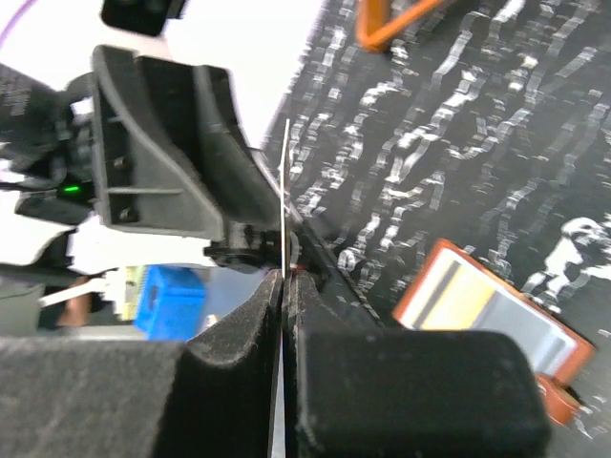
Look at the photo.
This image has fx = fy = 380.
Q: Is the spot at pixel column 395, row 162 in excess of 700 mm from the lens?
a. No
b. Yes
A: a. No
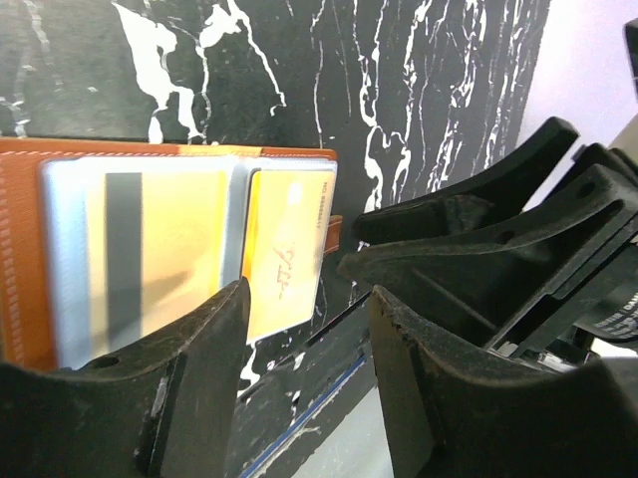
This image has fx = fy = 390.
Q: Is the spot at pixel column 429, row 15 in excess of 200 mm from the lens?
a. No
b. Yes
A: b. Yes
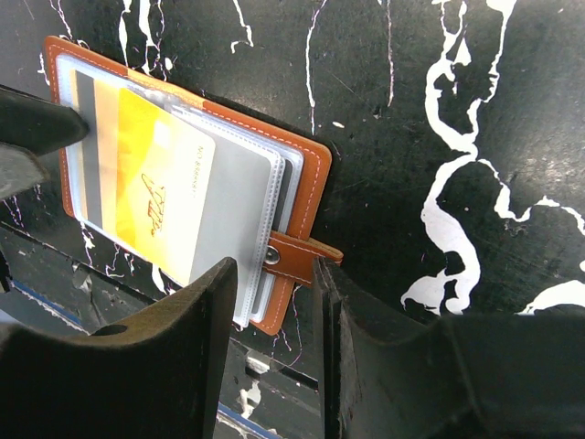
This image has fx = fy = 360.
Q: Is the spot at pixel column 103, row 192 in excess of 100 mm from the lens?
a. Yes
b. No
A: a. Yes
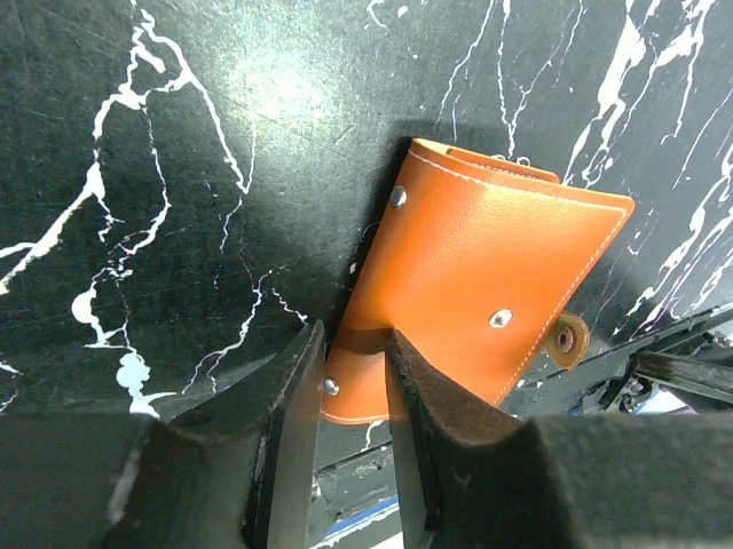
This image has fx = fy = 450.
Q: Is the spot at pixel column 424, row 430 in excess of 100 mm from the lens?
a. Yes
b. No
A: b. No
